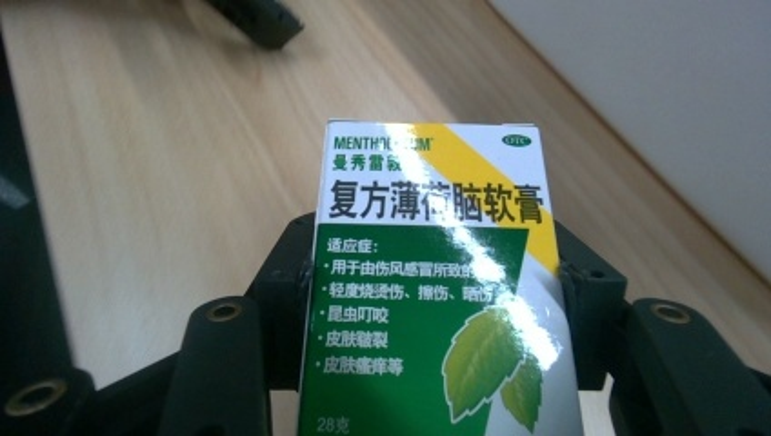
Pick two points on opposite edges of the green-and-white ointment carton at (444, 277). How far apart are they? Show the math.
Actual size ≈ 4.6 cm
Edges: (313, 277), (557, 277)
Size in the image = 557 − 313 = 244 px
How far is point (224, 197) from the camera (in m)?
0.158
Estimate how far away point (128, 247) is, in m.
0.151
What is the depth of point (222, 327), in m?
0.065
